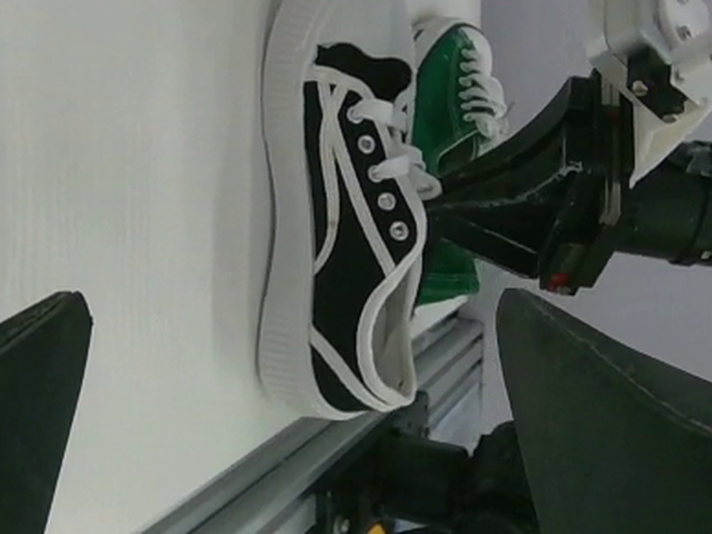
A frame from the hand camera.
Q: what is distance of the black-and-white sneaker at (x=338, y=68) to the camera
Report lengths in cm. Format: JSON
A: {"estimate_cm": 36}
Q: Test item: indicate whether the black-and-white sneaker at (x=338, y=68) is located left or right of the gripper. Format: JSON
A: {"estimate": "right"}
